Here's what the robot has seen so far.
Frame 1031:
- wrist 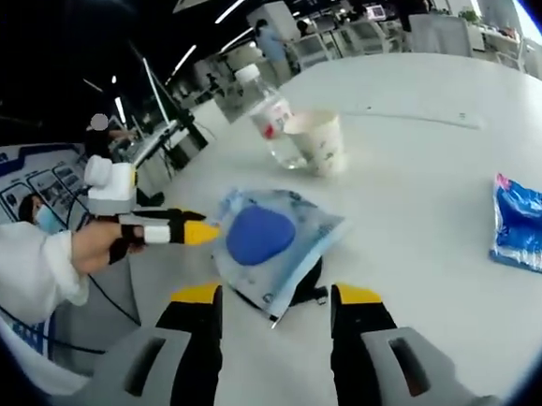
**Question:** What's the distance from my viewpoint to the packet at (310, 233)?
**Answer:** It's about 17.9 cm away.

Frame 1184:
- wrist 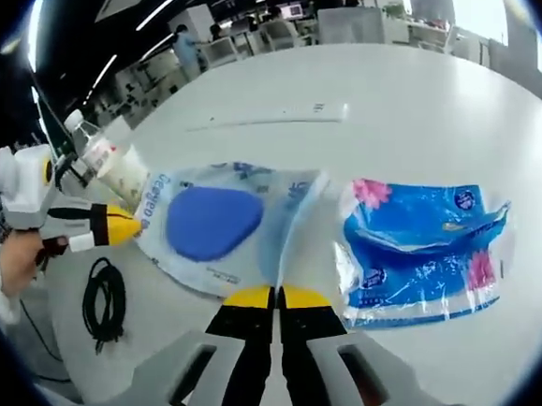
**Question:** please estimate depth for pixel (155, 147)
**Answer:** Pixel (155, 147) sits about 36.1 cm away.

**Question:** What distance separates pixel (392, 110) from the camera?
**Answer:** 20.8 cm, roughly.

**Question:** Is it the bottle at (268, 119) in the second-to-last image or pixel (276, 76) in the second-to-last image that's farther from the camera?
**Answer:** Probably pixel (276, 76) in the second-to-last image.

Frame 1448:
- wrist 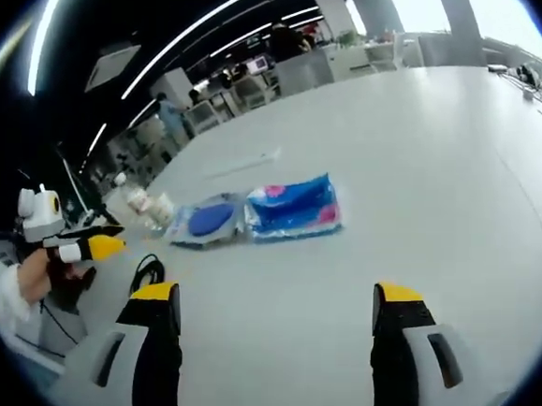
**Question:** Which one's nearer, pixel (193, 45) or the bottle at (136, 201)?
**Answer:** Closer: the bottle at (136, 201)

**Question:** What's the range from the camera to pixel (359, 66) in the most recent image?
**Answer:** Looks like 254.6 cm.

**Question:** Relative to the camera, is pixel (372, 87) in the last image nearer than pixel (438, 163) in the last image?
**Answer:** no

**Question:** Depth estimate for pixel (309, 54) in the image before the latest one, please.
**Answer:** It's about 49.3 cm away.

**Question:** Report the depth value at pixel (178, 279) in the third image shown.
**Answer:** The depth is 29.4 cm.

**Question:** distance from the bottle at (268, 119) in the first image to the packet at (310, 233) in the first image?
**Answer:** 16.7 cm or so.

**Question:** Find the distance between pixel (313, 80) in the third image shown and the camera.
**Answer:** It's about 124.7 cm away.

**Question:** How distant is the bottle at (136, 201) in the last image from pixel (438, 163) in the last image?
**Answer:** They're about 60.7 cm apart.

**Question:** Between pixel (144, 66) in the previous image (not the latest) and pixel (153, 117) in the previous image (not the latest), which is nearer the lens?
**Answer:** That would be pixel (153, 117) in the previous image (not the latest).

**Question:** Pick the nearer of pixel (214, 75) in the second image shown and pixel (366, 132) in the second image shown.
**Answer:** Pixel (366, 132) in the second image shown.

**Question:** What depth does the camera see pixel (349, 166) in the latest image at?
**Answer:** Roughly 30.9 cm from the viewpoint.

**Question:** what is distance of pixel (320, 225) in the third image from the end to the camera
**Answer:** Looks like 17.6 cm.

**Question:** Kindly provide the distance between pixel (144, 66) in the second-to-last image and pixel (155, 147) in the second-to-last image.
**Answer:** That's roughly 511.5 cm.

